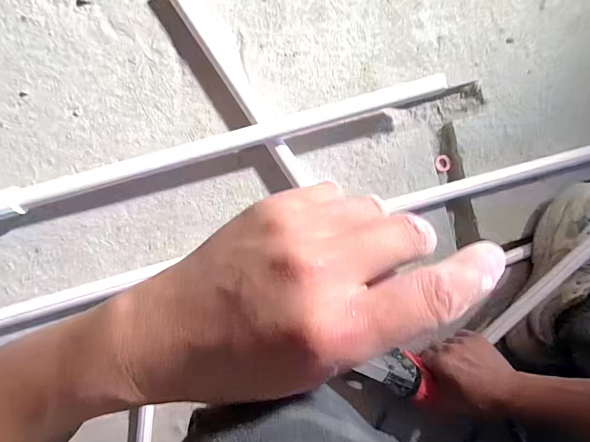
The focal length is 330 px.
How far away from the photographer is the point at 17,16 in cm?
43.3

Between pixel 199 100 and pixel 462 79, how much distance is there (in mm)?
404

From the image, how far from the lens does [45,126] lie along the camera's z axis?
0.452m

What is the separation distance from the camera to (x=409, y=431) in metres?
0.556

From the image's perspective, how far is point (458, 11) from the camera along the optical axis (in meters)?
0.509

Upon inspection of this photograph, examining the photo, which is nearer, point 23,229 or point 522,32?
point 23,229

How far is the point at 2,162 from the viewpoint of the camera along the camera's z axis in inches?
17.57

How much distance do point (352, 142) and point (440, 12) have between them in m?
0.238

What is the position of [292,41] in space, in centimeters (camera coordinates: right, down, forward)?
(-0.4, -26.1, 48.3)

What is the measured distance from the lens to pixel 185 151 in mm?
469

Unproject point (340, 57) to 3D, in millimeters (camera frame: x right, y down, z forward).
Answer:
(67, -244, 493)

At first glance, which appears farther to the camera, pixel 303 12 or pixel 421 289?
pixel 303 12

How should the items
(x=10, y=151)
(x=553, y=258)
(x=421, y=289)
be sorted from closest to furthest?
1. (x=421, y=289)
2. (x=10, y=151)
3. (x=553, y=258)

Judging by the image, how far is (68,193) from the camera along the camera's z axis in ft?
1.477

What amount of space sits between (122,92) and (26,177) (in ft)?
0.569

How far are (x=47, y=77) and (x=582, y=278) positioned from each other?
2.562 ft

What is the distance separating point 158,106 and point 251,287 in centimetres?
42.9

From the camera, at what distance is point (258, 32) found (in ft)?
1.562

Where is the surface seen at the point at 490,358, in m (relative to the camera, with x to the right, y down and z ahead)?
(0.260, 0.183, 0.442)

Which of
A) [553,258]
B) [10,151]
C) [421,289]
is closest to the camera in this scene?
[421,289]

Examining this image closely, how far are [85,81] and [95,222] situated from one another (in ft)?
0.635

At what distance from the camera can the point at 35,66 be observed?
1.453ft

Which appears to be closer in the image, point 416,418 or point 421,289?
point 421,289
